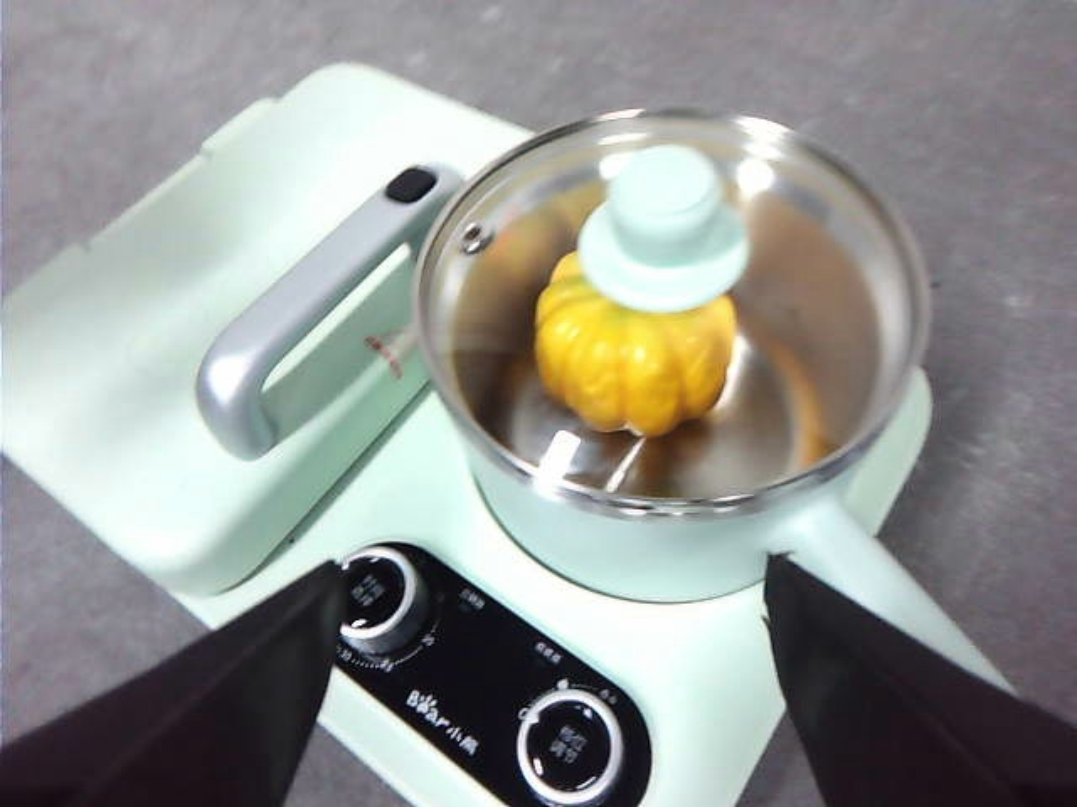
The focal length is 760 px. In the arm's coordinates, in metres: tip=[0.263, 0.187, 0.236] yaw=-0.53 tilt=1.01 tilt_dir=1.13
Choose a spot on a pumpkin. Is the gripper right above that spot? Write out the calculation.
Pumpkin: pixel (638, 362)
Going straight down, the gripper lands at: (612, 760)
Error right in the picture ≈ 0.017 m
Error up in the picture ≈ 0.125 m
Picture right, in the arm's axes = (cos(yaw), sin(yaw)) = (cos(-0.53), sin(-0.53)) = (0.863, -0.506)
Picture up, in the arm's axes = (-sin(yaw), cos(yaw)) = (0.506, 0.863)
Move = error right * picture right + error up * picture up = 0.017 * (0.863, -0.506) + 0.125 * (0.506, 0.863) = (0.078, 0.099) m
Target = tip + move = (0.263, 0.187) + (0.078, 0.099) = (0.341, 0.286) m
Length of the move = sqrt(0.078^2 + 0.099^2) = 0.126 m
Lined up (within 0.02 m)? 0.126 >= 0.02, so no
